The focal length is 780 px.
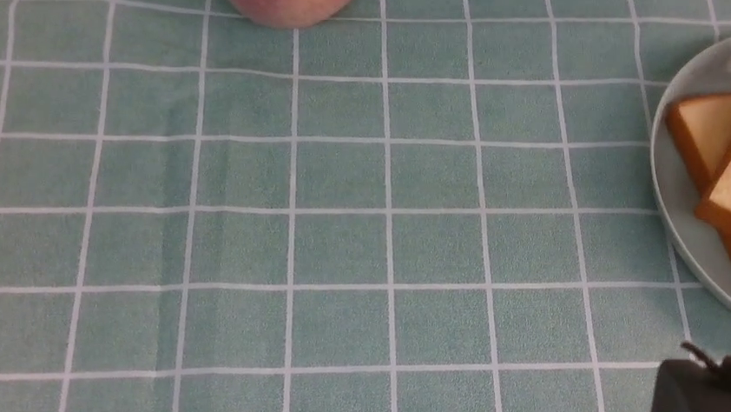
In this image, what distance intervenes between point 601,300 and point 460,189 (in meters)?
0.088

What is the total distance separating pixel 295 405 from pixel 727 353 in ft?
0.684

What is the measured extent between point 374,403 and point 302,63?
180 mm

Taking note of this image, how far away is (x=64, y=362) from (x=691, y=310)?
29.1 centimetres

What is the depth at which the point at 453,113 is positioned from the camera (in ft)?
1.356

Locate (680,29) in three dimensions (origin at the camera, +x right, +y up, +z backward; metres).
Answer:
(0.185, 0.104, -0.455)

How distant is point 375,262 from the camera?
0.373m

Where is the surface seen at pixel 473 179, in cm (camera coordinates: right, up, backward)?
(5.5, 1.4, -39.8)

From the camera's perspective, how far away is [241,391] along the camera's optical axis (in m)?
0.341

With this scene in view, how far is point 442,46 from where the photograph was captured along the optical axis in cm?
43.1

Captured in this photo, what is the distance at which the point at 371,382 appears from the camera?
34.9 cm

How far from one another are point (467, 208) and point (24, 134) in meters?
0.215

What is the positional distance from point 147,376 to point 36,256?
0.245 ft

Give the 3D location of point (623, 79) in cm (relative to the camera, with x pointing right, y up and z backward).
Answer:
(14.5, 7.1, -43.5)

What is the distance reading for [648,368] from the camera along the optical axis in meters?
0.366

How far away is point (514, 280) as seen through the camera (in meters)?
0.377

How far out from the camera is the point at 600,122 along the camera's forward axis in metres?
0.421

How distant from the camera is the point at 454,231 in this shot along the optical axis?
0.385m
